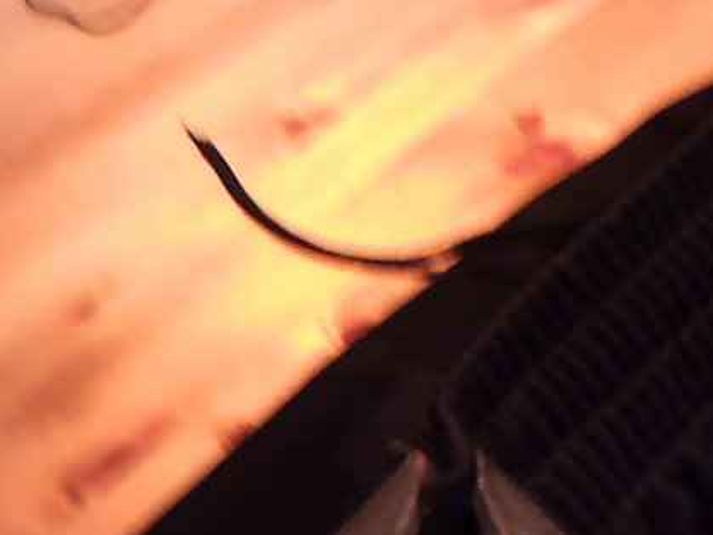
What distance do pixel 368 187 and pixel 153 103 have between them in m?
0.159

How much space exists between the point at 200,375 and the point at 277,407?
1.64 inches

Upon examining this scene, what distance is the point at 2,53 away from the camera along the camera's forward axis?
0.543 m

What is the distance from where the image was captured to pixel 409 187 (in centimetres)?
39.2

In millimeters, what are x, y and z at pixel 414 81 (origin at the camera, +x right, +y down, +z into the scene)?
(33, -105, 444)

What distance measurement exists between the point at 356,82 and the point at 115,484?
0.255m

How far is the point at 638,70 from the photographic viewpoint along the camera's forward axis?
412mm

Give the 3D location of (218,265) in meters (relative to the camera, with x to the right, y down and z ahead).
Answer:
(-0.067, -0.001, 0.385)

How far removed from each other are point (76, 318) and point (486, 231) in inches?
7.87

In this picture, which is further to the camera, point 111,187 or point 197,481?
point 111,187

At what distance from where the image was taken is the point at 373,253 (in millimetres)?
370

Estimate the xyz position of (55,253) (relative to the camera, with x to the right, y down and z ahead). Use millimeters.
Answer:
(-153, -6, 414)

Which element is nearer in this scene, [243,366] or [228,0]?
[243,366]

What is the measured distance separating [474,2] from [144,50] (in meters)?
0.209

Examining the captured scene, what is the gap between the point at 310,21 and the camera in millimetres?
500

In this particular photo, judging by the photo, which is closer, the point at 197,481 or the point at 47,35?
the point at 197,481

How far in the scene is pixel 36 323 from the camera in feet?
1.267

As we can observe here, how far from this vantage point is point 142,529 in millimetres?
306

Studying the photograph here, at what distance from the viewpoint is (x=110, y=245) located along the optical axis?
41.0 cm

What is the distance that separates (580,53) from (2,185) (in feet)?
1.084

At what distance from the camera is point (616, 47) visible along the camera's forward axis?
0.427m
